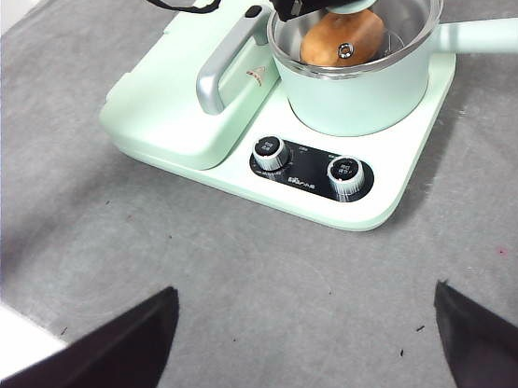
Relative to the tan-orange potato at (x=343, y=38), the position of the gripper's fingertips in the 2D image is lower.
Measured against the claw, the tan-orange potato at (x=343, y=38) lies right.
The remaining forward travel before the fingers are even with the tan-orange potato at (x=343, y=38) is 12.2 in.
